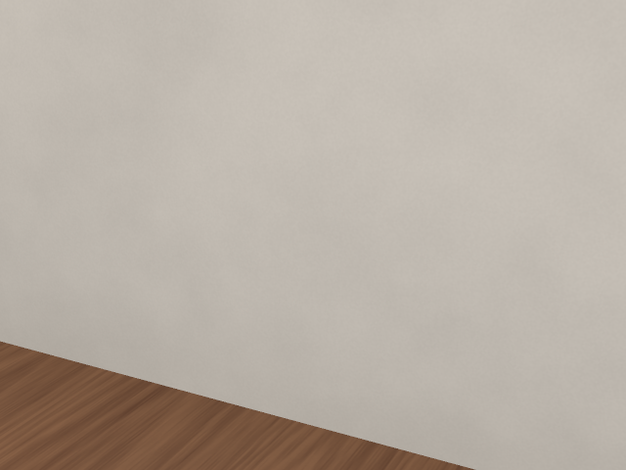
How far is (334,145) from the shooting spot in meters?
0.208

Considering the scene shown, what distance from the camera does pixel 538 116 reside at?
184mm

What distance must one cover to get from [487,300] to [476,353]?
1.6 centimetres

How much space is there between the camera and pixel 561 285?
196mm

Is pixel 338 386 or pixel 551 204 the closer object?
pixel 551 204

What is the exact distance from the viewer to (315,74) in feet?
0.668

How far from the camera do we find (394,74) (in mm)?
195

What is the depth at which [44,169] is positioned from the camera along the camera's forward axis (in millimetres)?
253

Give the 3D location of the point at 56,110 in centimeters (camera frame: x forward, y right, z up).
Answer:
(24.3, -7.8, 3.8)

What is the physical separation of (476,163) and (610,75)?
0.036 metres

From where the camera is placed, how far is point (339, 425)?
240 mm

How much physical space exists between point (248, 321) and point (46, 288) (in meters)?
0.079

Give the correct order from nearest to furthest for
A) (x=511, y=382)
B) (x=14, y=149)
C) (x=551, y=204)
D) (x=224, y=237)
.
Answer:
(x=551, y=204) < (x=511, y=382) < (x=224, y=237) < (x=14, y=149)

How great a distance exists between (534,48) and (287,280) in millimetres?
94

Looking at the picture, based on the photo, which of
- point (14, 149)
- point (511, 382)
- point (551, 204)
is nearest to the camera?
point (551, 204)

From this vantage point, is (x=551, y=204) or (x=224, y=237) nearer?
(x=551, y=204)

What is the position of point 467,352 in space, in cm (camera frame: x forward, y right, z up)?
(21.3, 4.1, -3.2)

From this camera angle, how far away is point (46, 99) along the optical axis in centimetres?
24.3

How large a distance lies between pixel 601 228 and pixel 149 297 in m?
0.139

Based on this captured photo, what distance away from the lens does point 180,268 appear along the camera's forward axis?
244 mm

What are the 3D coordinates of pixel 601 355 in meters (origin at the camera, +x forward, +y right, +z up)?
(0.198, 0.072, -0.030)

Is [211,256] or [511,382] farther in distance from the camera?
[211,256]

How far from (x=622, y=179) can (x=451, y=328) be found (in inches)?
2.34
